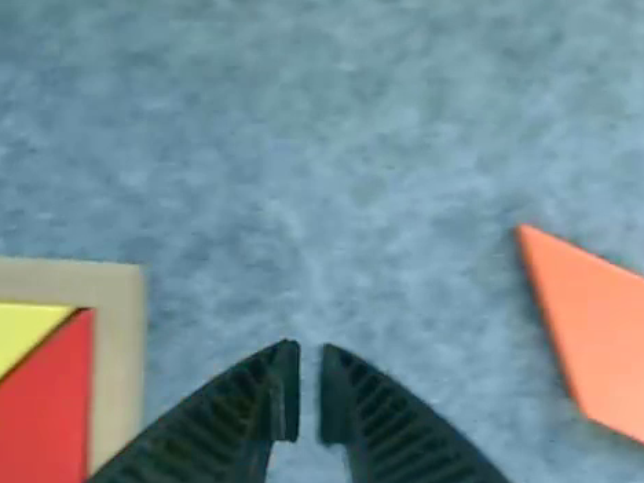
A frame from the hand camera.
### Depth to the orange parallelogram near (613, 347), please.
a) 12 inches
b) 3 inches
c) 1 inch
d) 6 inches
d) 6 inches

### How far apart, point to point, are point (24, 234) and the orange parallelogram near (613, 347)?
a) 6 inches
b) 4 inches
a) 6 inches

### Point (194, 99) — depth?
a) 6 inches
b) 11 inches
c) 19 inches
a) 6 inches

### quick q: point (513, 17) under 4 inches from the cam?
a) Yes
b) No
b) No

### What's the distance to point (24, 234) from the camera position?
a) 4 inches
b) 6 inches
b) 6 inches

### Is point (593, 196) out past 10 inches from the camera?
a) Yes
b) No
b) No

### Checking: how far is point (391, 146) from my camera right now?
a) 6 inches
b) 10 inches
a) 6 inches

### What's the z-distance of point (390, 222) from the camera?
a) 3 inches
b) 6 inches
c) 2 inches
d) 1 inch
b) 6 inches

